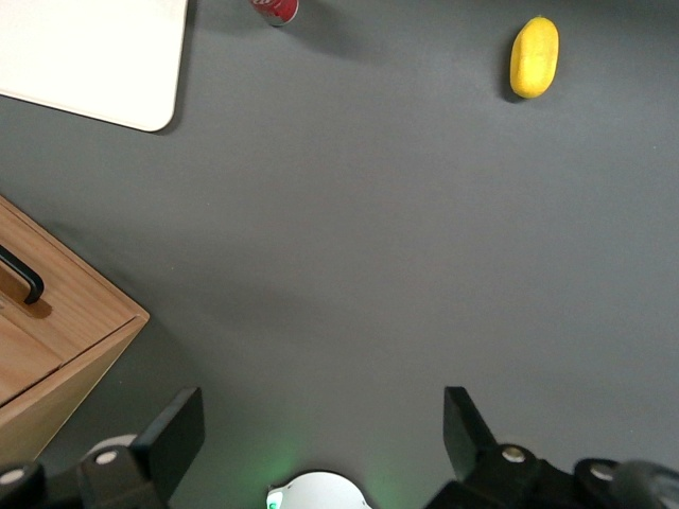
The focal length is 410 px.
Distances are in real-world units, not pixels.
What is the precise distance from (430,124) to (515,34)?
14.3 cm

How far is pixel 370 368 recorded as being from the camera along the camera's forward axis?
2.002 feet

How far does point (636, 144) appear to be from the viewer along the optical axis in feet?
1.690

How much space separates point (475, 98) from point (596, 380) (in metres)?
0.446

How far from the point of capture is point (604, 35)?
486 millimetres

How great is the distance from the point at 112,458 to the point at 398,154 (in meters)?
0.488

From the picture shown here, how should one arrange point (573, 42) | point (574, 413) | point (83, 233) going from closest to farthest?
point (573, 42), point (83, 233), point (574, 413)

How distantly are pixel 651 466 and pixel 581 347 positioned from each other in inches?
22.68

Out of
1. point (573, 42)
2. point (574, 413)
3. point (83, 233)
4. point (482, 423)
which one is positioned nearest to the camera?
point (482, 423)

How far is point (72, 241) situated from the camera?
1.906ft

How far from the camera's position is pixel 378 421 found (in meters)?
0.632

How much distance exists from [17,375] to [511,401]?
0.623 metres

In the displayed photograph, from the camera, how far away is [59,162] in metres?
0.554

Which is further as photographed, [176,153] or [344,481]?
[344,481]

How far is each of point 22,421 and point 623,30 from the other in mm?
794

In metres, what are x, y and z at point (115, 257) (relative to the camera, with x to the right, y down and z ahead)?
(-0.330, 0.003, 0.584)

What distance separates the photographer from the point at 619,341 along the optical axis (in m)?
0.584

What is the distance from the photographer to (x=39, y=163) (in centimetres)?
55.5

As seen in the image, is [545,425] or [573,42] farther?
[545,425]

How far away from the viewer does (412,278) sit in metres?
0.573

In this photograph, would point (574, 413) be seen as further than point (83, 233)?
Yes

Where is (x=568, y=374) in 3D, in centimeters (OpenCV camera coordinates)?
(33.1, 17.8, 60.1)

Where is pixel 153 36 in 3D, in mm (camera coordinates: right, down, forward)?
(-239, -274, 507)
